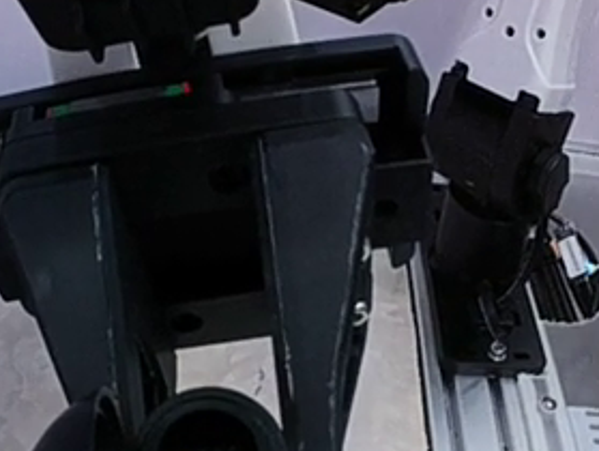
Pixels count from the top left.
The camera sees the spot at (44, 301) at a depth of 12.0 cm.
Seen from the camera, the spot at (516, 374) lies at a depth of 45.5 cm.
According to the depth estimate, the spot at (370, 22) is 64.5 cm from the camera.
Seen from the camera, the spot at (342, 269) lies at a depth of 12.2 cm.
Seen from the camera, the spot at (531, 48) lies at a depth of 40.0 cm.
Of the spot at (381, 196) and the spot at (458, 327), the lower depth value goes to the spot at (381, 196).
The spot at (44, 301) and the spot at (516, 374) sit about 38.7 cm from each other.
